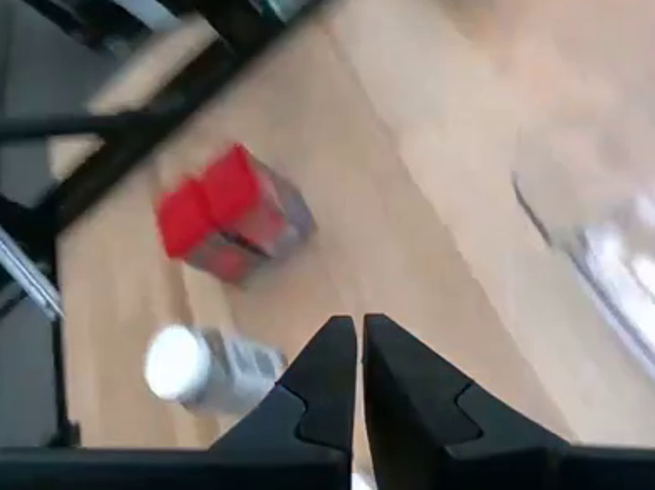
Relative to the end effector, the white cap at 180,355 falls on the left.
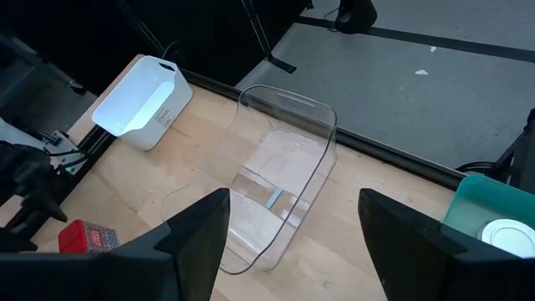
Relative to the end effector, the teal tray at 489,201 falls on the right.
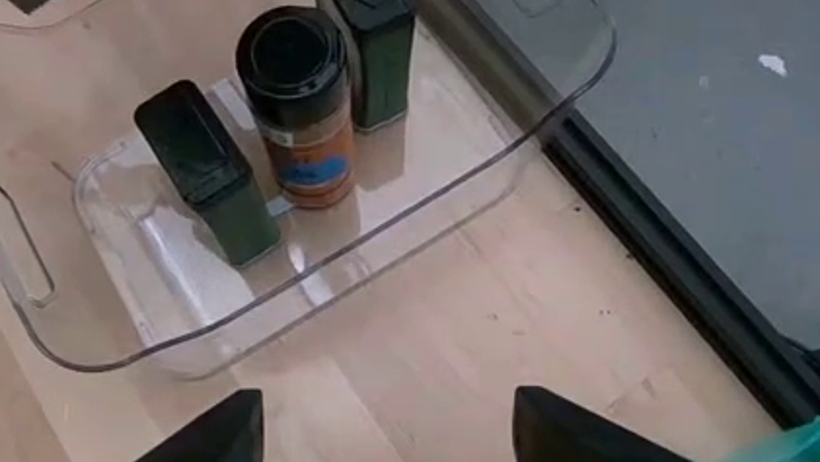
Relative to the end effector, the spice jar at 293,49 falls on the left.
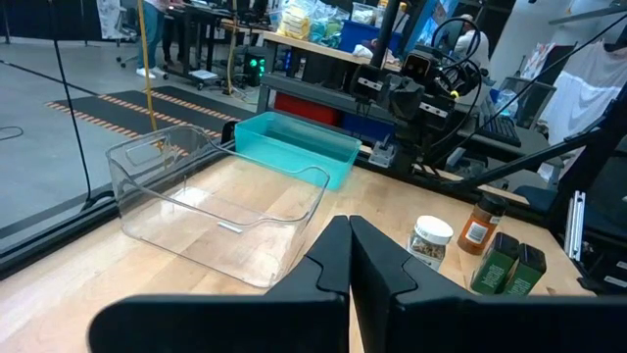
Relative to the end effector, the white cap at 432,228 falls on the right.
